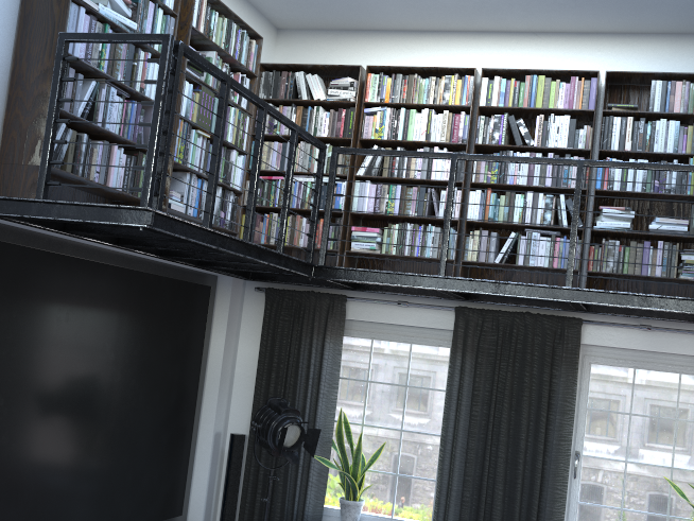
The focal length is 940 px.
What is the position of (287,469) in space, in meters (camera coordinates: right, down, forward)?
(-0.46, 1.62, 7.26)

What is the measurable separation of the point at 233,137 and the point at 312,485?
2.67 m

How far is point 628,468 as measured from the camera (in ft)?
22.0

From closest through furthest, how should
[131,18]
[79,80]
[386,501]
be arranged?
[79,80] → [131,18] → [386,501]

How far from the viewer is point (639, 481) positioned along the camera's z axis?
262 inches

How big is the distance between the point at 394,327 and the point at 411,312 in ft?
0.78

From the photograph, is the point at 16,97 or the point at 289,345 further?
the point at 289,345

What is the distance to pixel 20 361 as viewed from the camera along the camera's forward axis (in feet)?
17.3

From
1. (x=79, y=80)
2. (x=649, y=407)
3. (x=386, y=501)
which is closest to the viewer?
(x=79, y=80)

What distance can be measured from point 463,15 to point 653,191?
192 cm

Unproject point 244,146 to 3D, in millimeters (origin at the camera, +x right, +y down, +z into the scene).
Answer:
(-735, -816, 6814)

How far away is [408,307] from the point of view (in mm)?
7210

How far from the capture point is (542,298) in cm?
595

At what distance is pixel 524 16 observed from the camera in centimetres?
686

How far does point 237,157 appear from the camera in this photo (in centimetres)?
670

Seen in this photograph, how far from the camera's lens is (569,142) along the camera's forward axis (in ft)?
22.0

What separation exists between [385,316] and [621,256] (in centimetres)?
184

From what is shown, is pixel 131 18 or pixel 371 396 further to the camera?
pixel 371 396

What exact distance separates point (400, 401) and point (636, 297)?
221 centimetres

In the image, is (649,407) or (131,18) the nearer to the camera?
(131,18)

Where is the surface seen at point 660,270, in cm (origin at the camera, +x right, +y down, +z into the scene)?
(216, 7, 640)

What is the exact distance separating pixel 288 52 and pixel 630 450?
414 centimetres

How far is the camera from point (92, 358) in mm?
5914
